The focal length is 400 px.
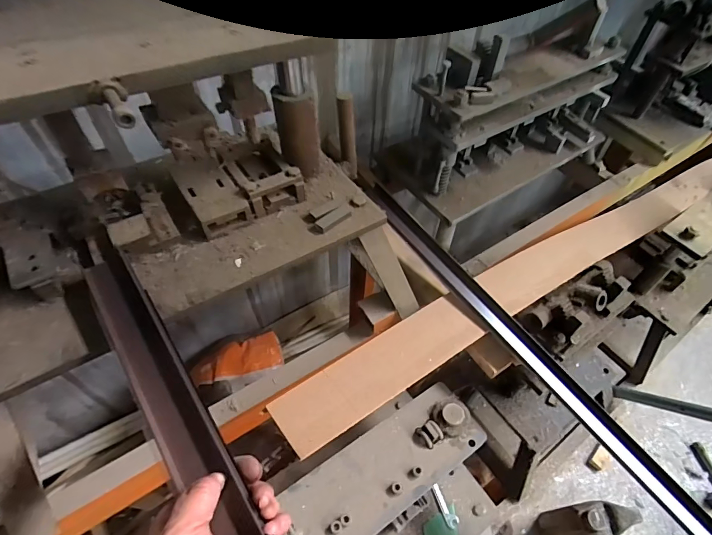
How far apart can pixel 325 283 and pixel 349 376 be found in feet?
2.671

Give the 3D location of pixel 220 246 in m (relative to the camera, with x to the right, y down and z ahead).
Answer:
(-0.160, -0.024, 0.506)

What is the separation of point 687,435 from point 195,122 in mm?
1861

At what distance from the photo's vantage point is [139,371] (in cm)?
39.4

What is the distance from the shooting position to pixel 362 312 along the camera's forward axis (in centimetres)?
68.4

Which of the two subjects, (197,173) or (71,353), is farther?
(197,173)

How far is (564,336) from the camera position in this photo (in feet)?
2.273

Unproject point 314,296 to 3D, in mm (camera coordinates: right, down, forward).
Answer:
(-133, 99, 1377)

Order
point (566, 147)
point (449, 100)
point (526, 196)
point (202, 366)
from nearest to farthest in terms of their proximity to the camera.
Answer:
point (449, 100) → point (566, 147) → point (202, 366) → point (526, 196)

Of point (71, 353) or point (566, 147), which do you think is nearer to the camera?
point (71, 353)

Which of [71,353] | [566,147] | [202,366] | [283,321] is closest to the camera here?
[71,353]

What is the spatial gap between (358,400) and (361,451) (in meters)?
0.108

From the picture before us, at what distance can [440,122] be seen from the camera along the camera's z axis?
707mm

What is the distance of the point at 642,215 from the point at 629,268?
5.90 inches

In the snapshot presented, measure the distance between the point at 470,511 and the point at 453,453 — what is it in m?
0.190

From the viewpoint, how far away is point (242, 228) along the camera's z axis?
52.7cm

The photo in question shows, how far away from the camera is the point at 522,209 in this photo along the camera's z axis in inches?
77.89

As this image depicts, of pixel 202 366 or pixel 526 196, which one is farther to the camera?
pixel 526 196

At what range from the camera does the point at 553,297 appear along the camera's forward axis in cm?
75.1

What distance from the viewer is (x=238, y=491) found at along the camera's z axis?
0.322 m

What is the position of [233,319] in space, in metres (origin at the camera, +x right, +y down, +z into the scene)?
(-0.355, 0.156, 1.229)

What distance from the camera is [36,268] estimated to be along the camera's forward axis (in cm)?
44.8

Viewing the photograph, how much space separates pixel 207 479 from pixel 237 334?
95.9 centimetres
